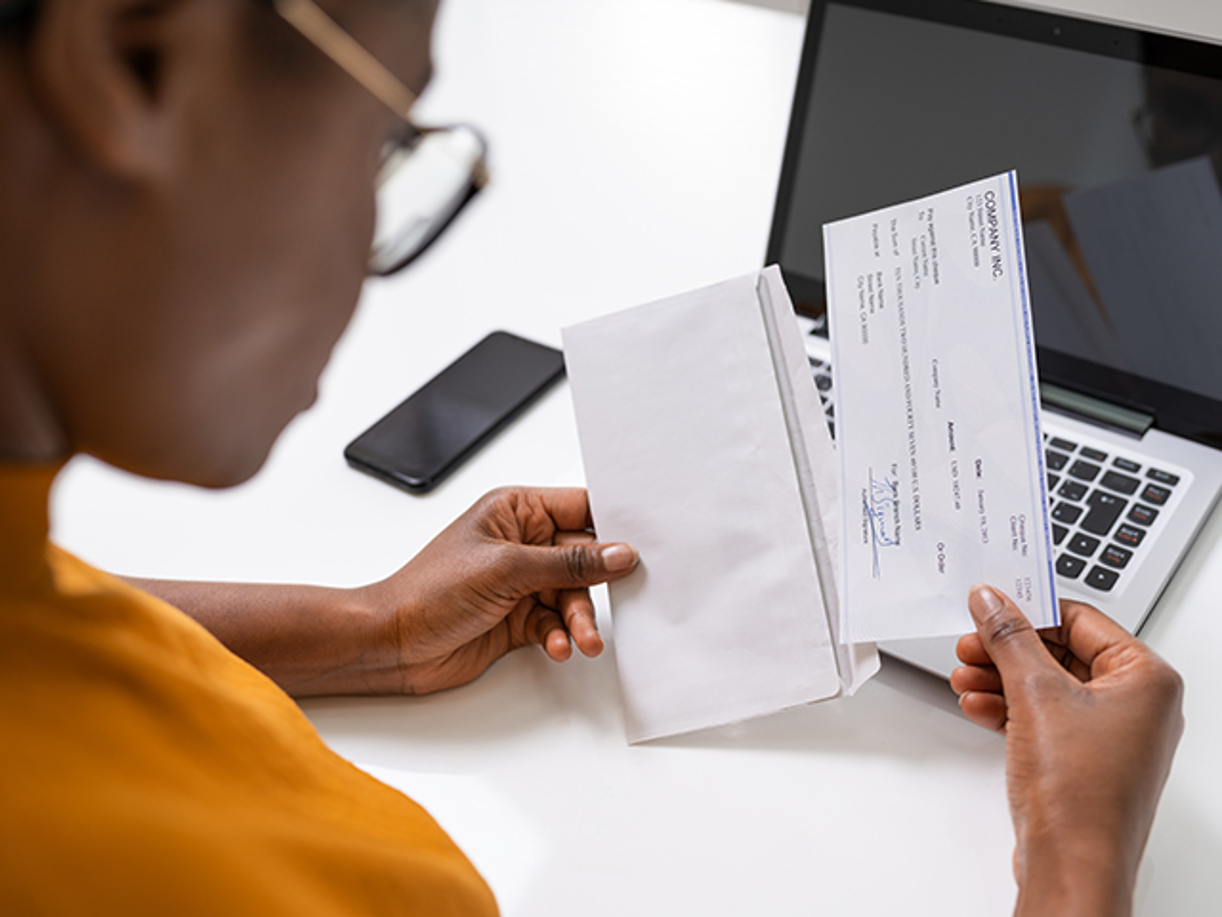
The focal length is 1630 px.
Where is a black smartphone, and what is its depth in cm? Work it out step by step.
Location: (457, 411)
Edge pixels: (367, 472), (554, 348)
Size in pixels = √((554 − 367)² + (472 − 348)²) = 224 px
Real size ≈ 14.4 cm
Depth = focal length × real size / size in pixels = 1630 × 14.4 / 224 = 104.8 cm
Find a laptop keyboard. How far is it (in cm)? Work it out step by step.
Location: (1083, 503)
Edge pixels: (812, 369), (1148, 533)
Size in pixels = √((1148 − 812)² + (533 − 369)²) = 374 px
Real size ≈ 20.6 cm
Depth = focal length × real size / size in pixels = 1630 × 20.6 / 374 = 89.8 cm
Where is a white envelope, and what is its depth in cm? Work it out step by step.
Location: (713, 505)
Edge pixels: (686, 295), (743, 715)
Size in pixels = √((743 − 686)² + (715 − 295)²) = 424 px
Real size ≈ 21.8 cm
Depth = focal length × real size / size in pixels = 1630 × 21.8 / 424 = 83.8 cm
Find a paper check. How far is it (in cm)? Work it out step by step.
Location: (938, 413)
Edge pixels: (934, 195), (942, 635)
Size in pixels = √((942 − 934)² + (635 − 195)²) = 440 px
Real size ≈ 20.7 cm
Depth = focal length × real size / size in pixels = 1630 × 20.7 / 440 = 76.7 cm
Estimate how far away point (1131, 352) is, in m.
0.942
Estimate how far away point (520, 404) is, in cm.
104.7
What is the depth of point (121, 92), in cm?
51.0
